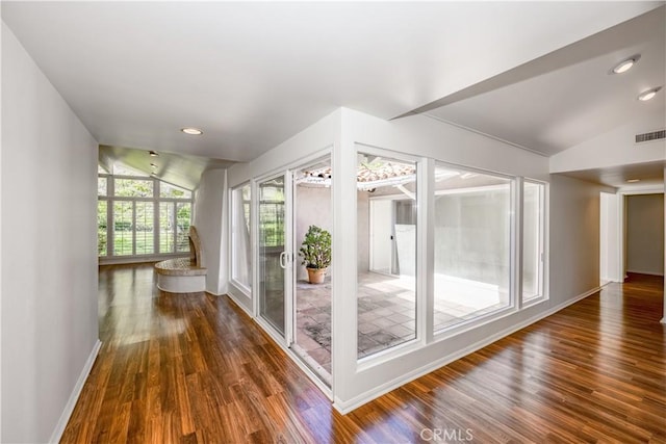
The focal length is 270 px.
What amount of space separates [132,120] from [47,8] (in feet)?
4.43

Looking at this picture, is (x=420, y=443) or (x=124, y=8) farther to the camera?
(x=420, y=443)

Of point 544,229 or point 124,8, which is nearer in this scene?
point 124,8

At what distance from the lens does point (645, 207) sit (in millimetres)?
7273

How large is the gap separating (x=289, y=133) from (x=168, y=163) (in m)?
4.40

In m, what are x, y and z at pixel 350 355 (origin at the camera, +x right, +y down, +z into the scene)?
(0.13, 1.03, 2.08)

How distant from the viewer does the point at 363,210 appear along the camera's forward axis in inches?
227

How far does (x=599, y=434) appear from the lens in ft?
5.98

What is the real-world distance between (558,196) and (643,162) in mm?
1000

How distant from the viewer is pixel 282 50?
137 centimetres

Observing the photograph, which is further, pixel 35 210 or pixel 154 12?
pixel 35 210

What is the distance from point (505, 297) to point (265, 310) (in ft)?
10.6

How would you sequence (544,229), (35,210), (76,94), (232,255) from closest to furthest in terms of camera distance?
1. (35,210)
2. (76,94)
3. (544,229)
4. (232,255)

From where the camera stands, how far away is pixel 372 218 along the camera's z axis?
5828mm

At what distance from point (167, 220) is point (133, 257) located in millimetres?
1557

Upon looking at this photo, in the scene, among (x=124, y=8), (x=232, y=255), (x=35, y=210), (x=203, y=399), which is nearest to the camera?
(x=124, y=8)

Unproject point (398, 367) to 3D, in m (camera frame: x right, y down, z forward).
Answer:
(0.57, 1.28, 2.35)

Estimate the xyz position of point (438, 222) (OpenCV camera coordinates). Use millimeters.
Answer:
(1232, 0, 3135)

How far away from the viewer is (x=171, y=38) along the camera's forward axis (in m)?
1.27

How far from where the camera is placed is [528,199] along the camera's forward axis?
4.03 meters

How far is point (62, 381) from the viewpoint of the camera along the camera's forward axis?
1867 millimetres

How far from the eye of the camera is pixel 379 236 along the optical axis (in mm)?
5598

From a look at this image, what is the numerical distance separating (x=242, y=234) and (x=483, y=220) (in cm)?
386
